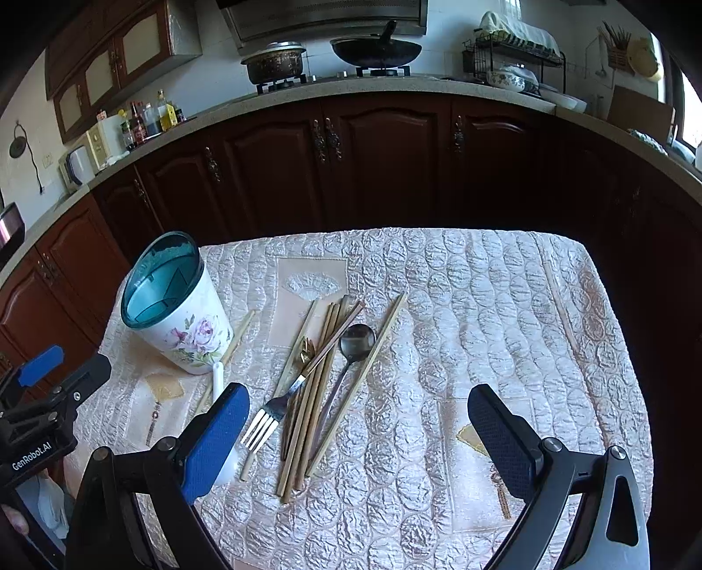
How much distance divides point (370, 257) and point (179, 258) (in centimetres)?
24.7

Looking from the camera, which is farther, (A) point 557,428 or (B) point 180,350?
(B) point 180,350

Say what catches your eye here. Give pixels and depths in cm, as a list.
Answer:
- bench (505, 307): 30.5 cm

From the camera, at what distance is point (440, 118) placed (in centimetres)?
64.8

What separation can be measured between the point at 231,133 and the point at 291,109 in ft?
0.722

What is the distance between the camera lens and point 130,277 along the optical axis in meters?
0.246

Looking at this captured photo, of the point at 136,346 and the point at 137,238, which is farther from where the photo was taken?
the point at 137,238

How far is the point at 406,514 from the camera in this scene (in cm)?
17.8

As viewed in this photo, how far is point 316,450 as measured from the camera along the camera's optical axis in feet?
0.752

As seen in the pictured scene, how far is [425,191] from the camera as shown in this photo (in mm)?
847

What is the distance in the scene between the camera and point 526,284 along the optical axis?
0.308m

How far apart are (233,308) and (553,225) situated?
112.0 cm

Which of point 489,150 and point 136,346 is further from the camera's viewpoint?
point 489,150

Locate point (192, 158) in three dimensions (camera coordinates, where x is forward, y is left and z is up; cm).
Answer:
(73.4, 58.3, 55.3)

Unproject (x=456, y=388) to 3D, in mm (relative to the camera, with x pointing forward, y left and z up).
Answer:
(252, -104, -78)

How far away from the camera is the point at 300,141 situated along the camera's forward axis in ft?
2.390

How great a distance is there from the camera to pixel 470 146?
0.704 m

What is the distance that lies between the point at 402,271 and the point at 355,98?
648 mm
